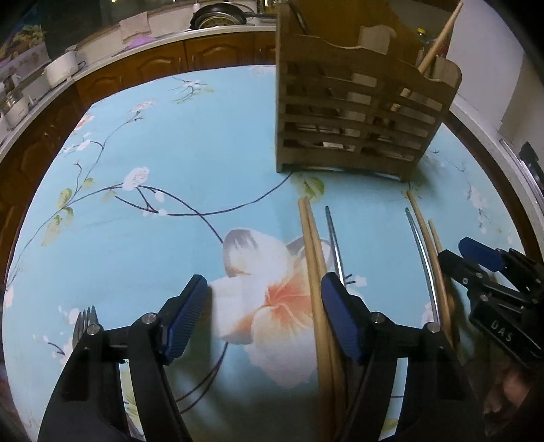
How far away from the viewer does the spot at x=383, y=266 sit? The depth is 13 centimetres.
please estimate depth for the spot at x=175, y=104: It's 25 centimetres away.
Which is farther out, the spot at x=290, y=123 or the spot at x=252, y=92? The more distant is the spot at x=252, y=92.
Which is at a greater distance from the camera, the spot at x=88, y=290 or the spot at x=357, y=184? Looks like the spot at x=357, y=184.
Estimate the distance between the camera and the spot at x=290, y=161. The depth is 17 centimetres.
